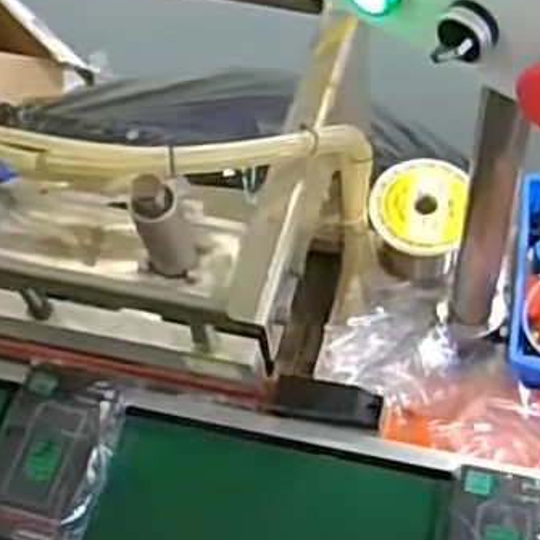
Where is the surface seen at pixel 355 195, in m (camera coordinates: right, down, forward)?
(0.068, -0.058, 0.737)

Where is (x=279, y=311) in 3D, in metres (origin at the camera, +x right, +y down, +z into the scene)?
(0.006, 0.027, 0.579)

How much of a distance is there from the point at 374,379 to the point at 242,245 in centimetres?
26.7

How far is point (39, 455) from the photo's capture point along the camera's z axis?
0.716 m

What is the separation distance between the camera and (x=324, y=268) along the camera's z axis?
0.836 meters

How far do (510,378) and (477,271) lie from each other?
125 millimetres

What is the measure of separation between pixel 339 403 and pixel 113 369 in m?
0.184

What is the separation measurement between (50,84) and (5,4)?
0.443 feet

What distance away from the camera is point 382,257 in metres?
0.869

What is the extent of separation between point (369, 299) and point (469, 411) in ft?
0.473

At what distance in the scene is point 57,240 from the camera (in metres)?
0.600

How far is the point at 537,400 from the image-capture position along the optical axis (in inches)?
31.06

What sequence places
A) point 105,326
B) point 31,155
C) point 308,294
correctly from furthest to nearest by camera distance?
point 308,294 > point 105,326 > point 31,155

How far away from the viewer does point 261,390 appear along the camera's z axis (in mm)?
707

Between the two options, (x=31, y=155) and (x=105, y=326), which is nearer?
(x=31, y=155)

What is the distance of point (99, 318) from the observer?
708 mm

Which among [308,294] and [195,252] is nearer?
[195,252]

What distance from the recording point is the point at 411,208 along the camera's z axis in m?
0.811

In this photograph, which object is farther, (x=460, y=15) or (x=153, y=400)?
(x=153, y=400)

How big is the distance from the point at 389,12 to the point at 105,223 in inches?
9.03

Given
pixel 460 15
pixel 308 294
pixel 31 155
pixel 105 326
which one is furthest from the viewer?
pixel 308 294

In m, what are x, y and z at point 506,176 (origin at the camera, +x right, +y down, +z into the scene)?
(0.164, -0.065, 0.633)

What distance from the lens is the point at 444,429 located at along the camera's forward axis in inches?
31.17
